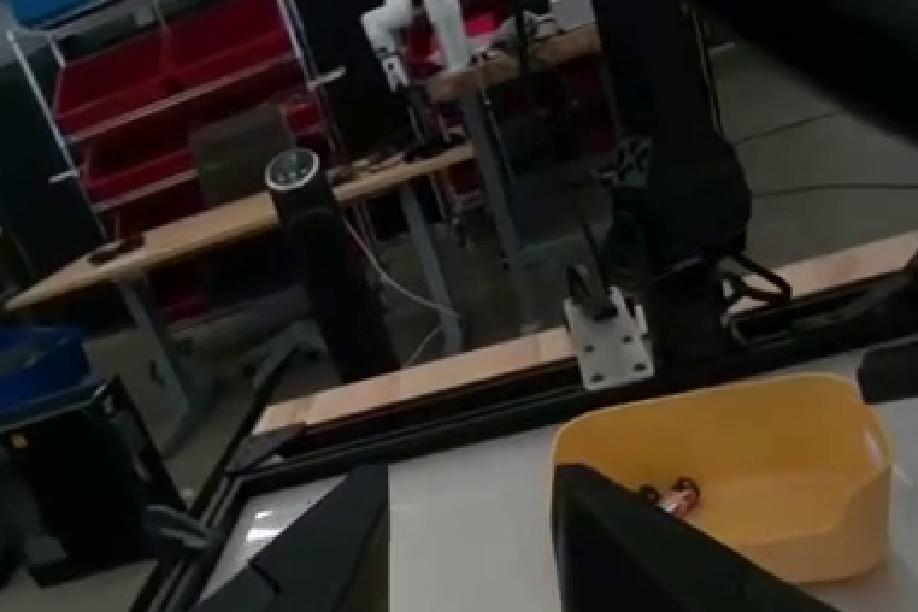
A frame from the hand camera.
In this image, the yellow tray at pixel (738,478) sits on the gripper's right.
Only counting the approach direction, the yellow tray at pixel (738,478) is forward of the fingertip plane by 288 mm.
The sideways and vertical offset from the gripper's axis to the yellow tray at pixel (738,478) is 180 mm right and 150 mm down.
